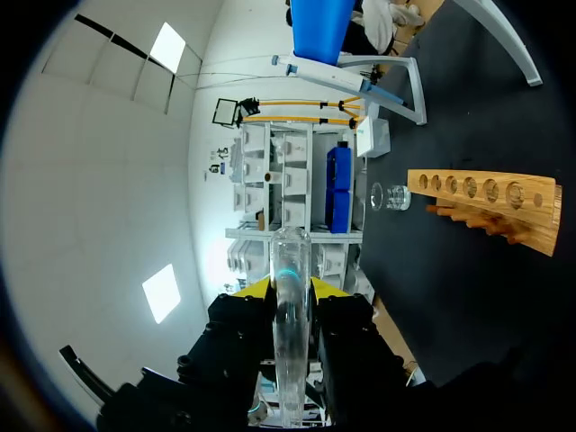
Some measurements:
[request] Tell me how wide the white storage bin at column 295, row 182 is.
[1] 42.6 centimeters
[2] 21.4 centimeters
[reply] [2]
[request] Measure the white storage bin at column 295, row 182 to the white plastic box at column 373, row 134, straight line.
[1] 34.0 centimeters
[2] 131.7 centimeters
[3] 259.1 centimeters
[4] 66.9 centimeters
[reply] [2]
